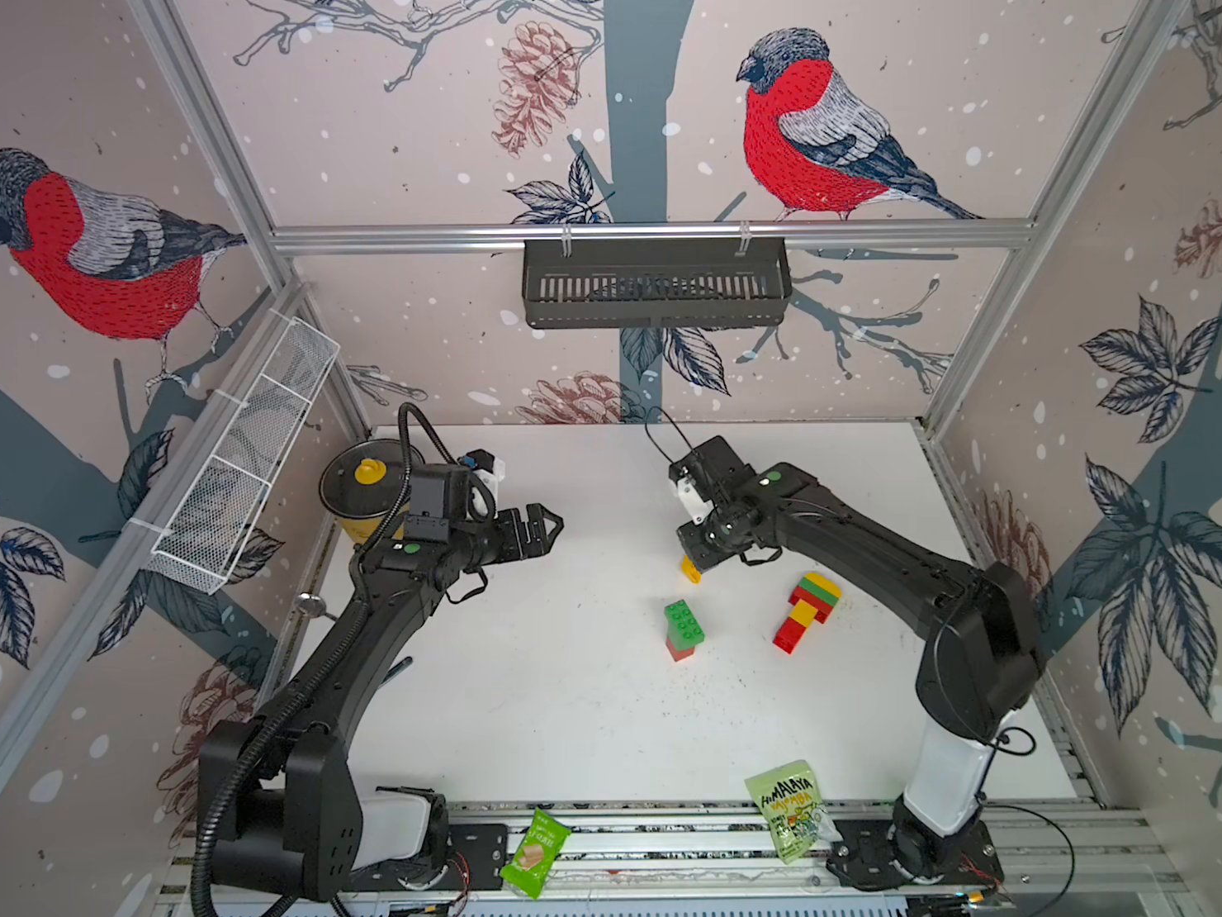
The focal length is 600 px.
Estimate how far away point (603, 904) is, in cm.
71.7
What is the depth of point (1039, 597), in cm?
96.4
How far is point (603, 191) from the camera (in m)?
0.931
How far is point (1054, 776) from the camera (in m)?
0.832
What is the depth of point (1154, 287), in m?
0.720
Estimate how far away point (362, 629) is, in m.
0.511
